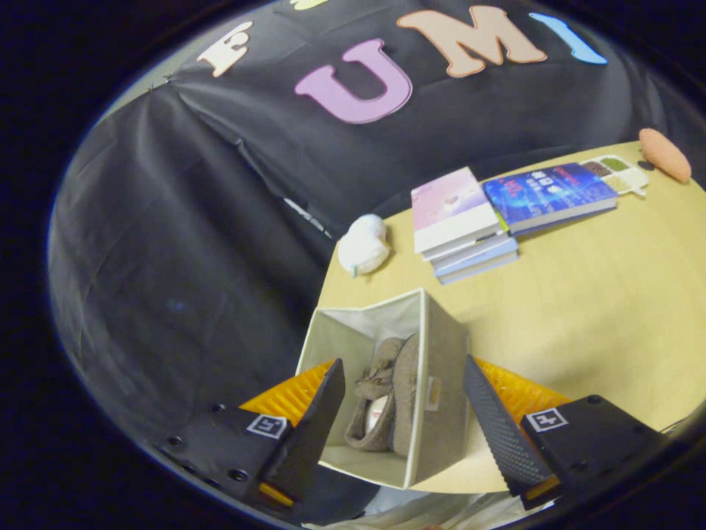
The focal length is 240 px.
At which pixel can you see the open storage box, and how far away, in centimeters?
(437, 383), 20.5 centimeters

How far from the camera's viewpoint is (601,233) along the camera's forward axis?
258 millimetres

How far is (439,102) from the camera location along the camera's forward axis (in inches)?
20.30

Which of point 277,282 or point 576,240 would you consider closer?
point 576,240

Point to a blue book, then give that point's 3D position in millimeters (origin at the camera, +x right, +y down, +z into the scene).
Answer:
(551,193), at (373, -172, 332)

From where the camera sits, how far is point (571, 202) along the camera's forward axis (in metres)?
0.291

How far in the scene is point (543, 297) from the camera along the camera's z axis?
0.289 meters

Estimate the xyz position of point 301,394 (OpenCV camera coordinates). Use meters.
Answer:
(-0.030, 0.072, 0.102)

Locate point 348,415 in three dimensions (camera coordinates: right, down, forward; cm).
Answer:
(-2.4, 29.8, 34.5)

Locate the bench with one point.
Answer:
(612, 310)

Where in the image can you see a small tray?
(620,173)

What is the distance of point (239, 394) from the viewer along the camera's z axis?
0.522 meters

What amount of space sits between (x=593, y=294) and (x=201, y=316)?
2.814 feet

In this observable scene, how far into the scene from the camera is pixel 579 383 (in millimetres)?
168

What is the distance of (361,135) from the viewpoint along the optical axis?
2.206ft

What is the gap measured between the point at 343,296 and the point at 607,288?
23.36 inches

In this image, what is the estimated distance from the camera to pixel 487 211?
1.206 ft

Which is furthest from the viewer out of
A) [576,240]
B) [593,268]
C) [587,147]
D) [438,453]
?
[587,147]

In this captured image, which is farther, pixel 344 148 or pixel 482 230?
pixel 344 148

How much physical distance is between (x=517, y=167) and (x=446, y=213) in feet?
1.547

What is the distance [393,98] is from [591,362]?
0.836 meters
